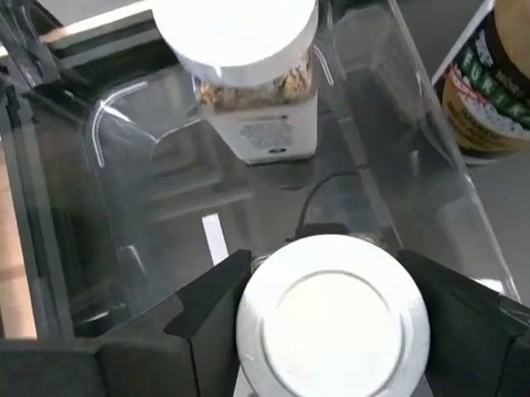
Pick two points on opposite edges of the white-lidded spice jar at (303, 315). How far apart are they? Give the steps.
Physical size ≈ 4.4 cm
Opposite edges: (236, 315), (427, 315)
Size in pixels = 427 - 236 = 191 px
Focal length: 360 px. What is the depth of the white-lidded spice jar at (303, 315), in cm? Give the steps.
Depth = focal length · physical size / size in pixels = 360 · 4.4 / 191 = 8.3 cm
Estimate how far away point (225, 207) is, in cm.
19.6
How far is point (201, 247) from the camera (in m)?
0.194
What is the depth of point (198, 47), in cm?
9.2
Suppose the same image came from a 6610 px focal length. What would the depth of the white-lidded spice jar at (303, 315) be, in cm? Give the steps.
Depth = focal length · physical size / size in pixels = 6610 · 4.4 / 191 = 152.3 cm
